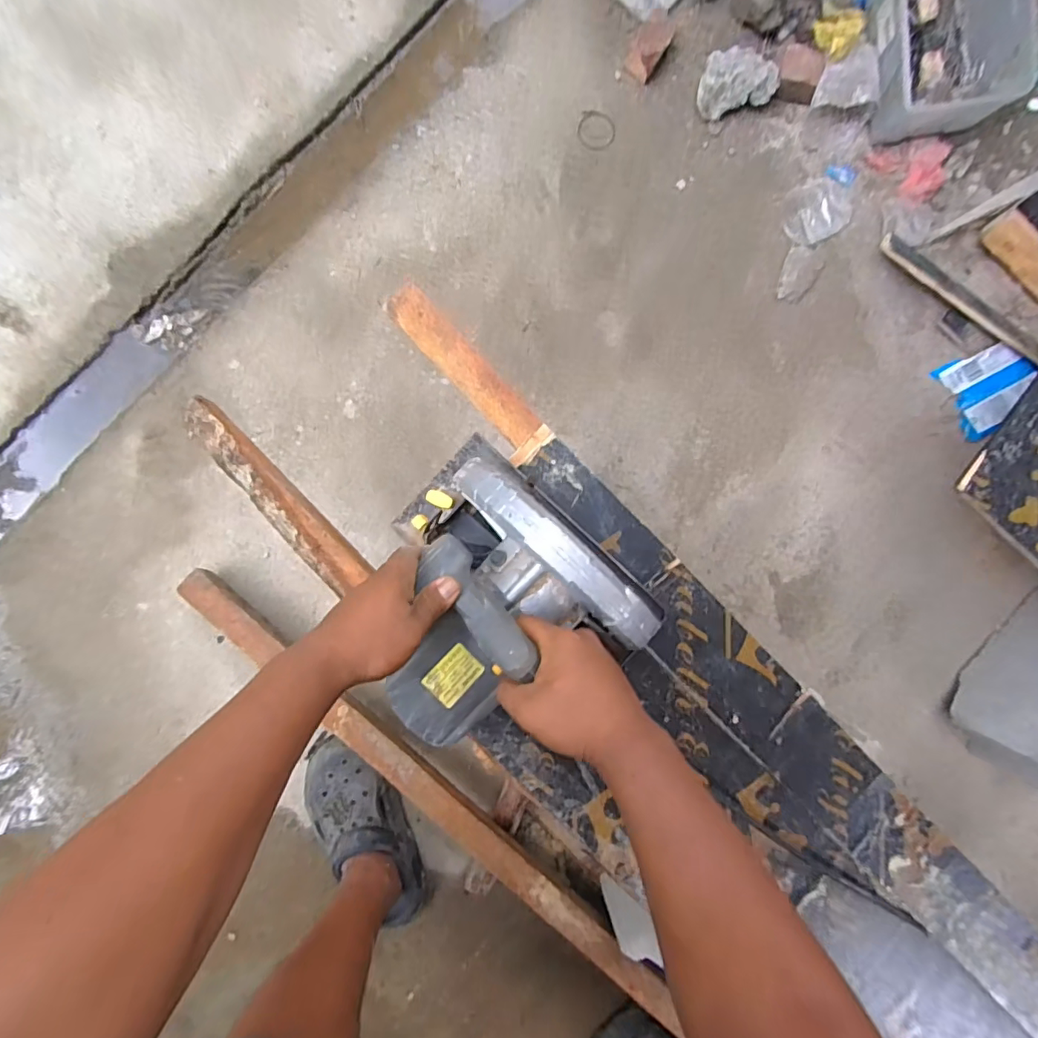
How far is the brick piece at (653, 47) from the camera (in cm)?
79.0
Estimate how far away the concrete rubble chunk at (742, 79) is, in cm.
79.7
